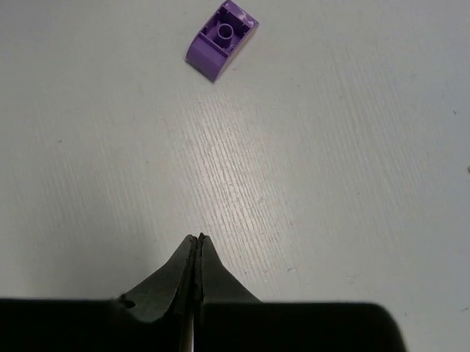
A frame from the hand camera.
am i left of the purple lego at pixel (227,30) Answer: yes
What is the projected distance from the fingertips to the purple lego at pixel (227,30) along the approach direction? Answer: 8.1 inches
